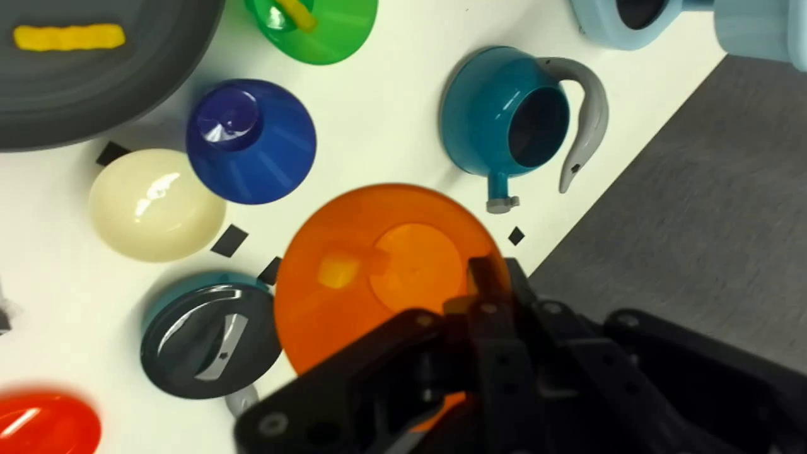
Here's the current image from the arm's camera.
3D distance between the green cup near (x=315, y=43) and the teal kettle near (x=492, y=113): 18.5 cm
lens-to-lidded pan distance: 39.7 cm
camera-nearest of the teal kettle and the green cup near (x=315, y=43): the green cup
width (the blue cup near (x=252, y=141)): 7.7 cm
